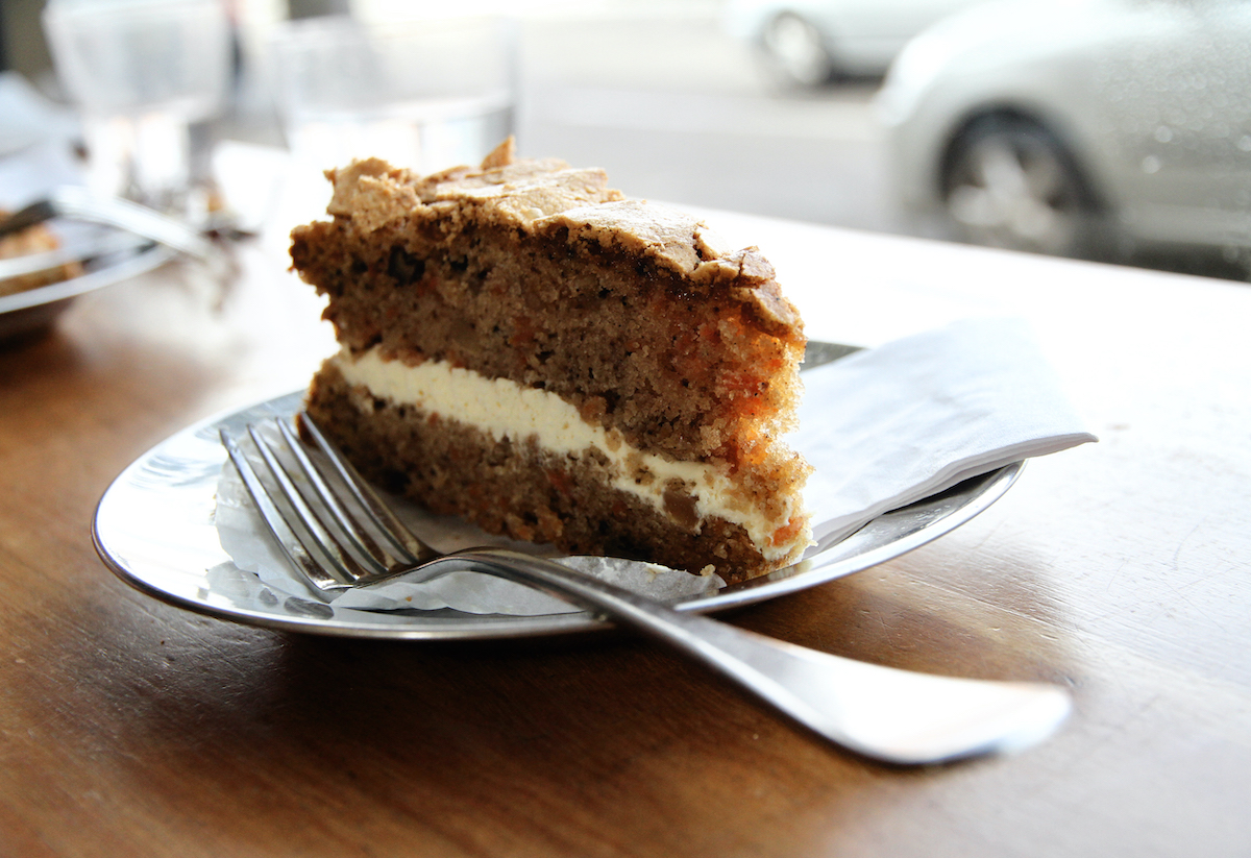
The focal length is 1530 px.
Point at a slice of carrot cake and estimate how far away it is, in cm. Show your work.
Position in the image: (558, 362)
Edges: (295, 230), (802, 486)
Size in the image = √((802 − 295)² + (486 − 230)²) = 568 px
Physical size ≈ 12.5 cm
Depth = focal length × physical size / size in the image = 1530 × 12.5 / 568 = 33.7 cm
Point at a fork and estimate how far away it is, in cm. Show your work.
Position in the image: (720, 645)
Edges: (220, 433), (1027, 745)
Size in the image = √((1027 − 220)² + (745 − 433)²) = 865 px
Physical size ≈ 13.9 cm
Depth = focal length × physical size / size in the image = 1530 × 13.9 / 865 = 24.6 cm
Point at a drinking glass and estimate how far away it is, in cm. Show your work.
Position in the image: (393, 89)
Edges: (275, 89), (513, 89)
Size in the image = 513 − 275 = 238 px
Physical size ≈ 7.7 cm
Depth = focal length × physical size / size in the image = 1530 × 7.7 / 238 = 49.5 cm
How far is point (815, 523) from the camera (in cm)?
31.5
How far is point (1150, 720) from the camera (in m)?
0.26
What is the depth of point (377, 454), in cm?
38.3
